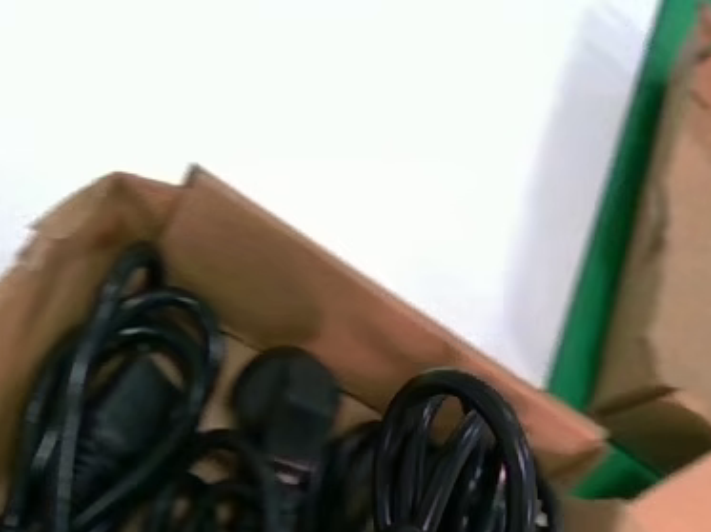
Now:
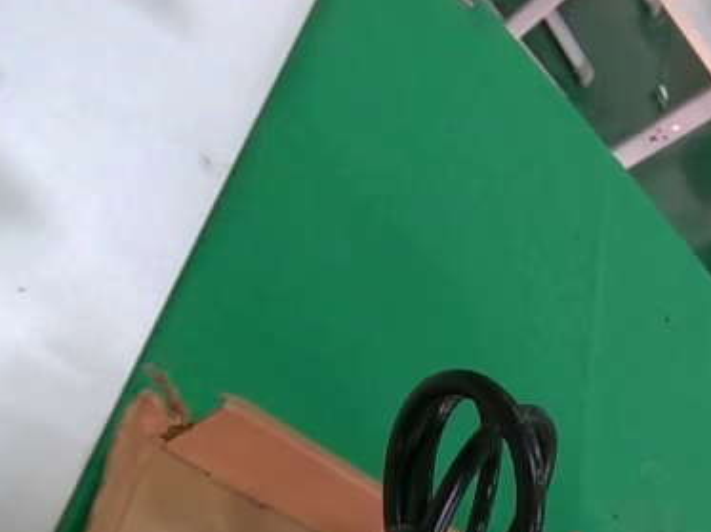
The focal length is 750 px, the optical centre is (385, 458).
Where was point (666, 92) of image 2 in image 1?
out of view
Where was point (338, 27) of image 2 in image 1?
out of view
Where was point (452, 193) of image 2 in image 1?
out of view
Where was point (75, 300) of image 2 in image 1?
out of view
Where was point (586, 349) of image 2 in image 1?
out of view
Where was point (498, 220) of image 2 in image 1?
out of view
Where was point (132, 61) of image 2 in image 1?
out of view
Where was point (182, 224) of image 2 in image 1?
out of view
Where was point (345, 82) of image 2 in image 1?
out of view
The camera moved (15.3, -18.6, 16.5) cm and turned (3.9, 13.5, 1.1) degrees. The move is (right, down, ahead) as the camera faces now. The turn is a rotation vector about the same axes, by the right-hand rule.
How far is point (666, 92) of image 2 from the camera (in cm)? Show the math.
Same point in image 1: out of view, so can't triangulate
Depth ≈ 283.8 cm
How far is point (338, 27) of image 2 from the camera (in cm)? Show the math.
Same point in image 1: out of view, so can't triangulate
Depth ≈ 46.8 cm
